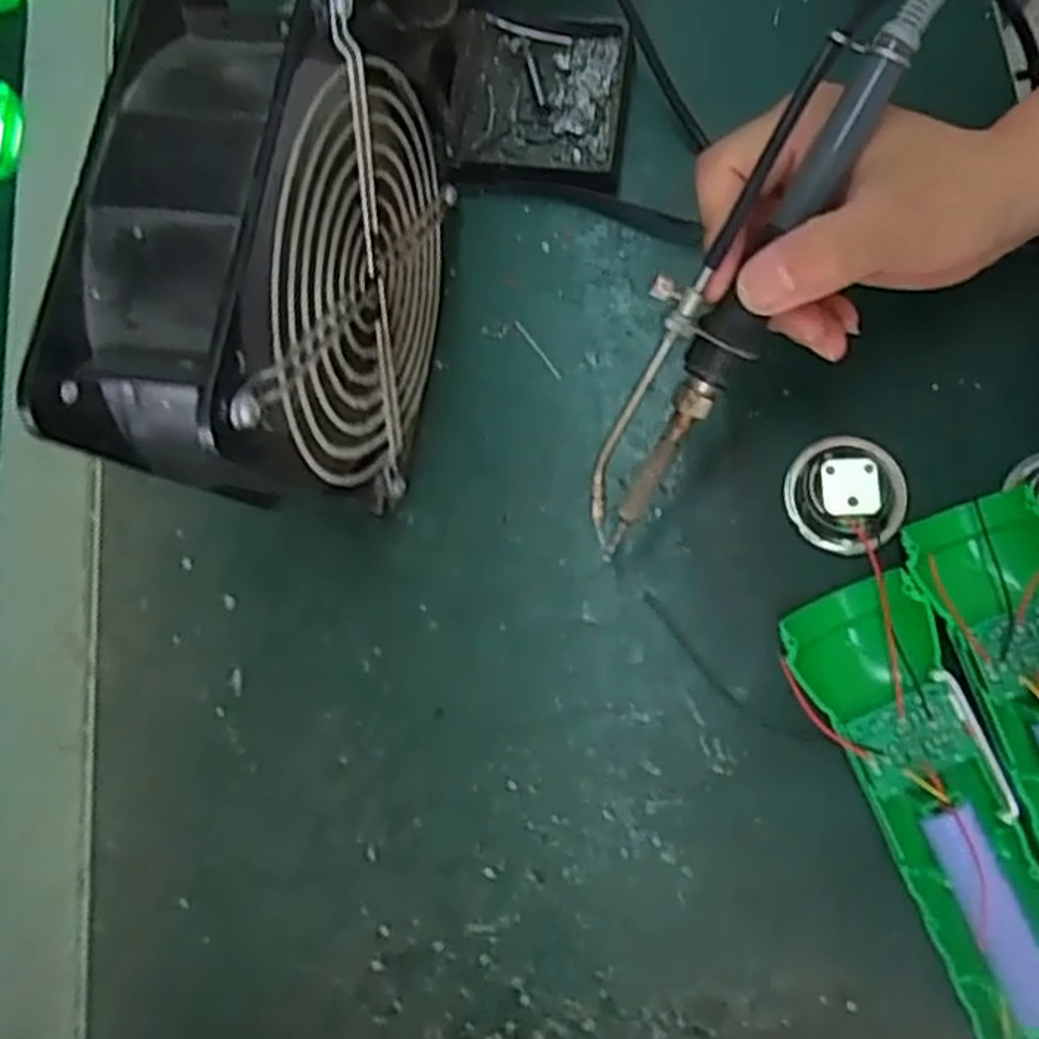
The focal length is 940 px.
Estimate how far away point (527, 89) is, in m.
0.41
